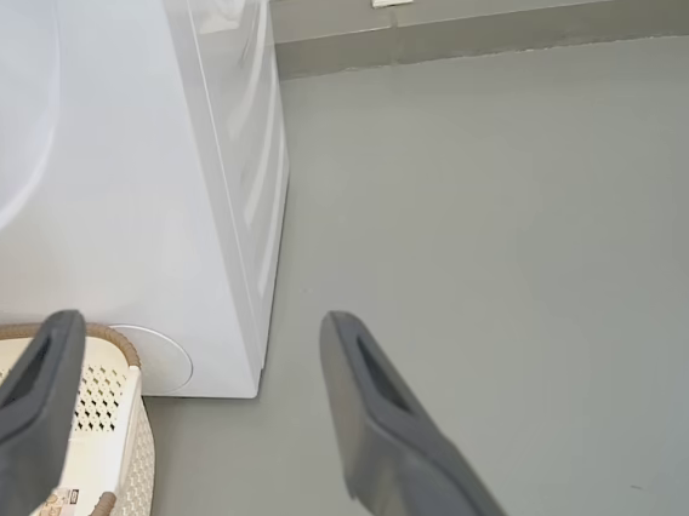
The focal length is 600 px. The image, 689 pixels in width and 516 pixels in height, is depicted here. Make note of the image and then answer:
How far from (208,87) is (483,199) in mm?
474

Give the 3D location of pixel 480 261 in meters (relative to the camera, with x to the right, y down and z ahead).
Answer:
(0.143, 0.003, 0.721)

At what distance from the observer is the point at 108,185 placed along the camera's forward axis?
39.6cm

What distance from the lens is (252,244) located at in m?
0.545

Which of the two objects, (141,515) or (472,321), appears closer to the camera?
(141,515)

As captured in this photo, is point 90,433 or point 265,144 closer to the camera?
point 90,433

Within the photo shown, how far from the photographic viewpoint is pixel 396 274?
0.711 m

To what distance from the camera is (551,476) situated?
533 millimetres

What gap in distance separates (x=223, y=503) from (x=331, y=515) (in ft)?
0.298

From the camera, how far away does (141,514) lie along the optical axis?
44.5 centimetres

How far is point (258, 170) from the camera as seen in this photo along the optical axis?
60.1 centimetres

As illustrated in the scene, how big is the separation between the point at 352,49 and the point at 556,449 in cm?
73.3

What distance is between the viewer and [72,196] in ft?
1.316

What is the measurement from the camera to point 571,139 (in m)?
0.873

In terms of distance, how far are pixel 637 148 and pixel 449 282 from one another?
1.084ft

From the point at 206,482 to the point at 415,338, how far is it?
25.1cm

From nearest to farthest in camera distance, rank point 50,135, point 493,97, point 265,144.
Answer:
point 50,135 → point 265,144 → point 493,97

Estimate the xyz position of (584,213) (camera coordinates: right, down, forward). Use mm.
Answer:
(263, -51, 767)

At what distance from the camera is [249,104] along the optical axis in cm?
55.2

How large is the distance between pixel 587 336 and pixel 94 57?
0.517m

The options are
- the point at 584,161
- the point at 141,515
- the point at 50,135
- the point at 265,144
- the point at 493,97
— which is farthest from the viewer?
the point at 493,97

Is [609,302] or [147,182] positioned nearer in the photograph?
[147,182]

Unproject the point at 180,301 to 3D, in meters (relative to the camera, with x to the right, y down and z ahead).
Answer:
(-0.133, 0.037, 0.476)
